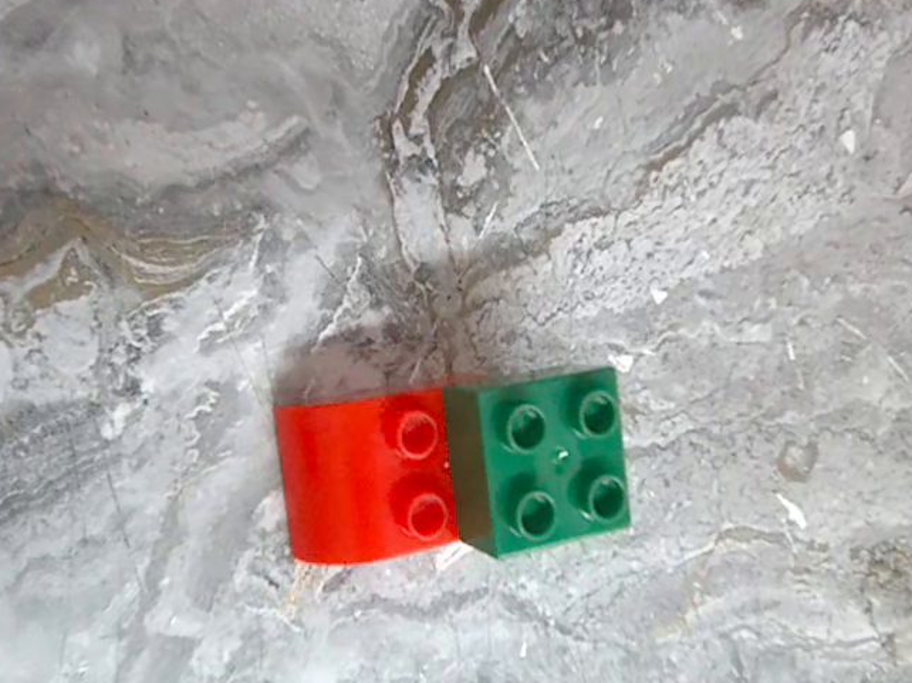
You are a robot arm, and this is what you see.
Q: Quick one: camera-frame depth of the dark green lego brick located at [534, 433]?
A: about 0.19 metres
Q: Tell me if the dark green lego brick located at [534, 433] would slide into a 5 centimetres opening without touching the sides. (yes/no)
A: yes
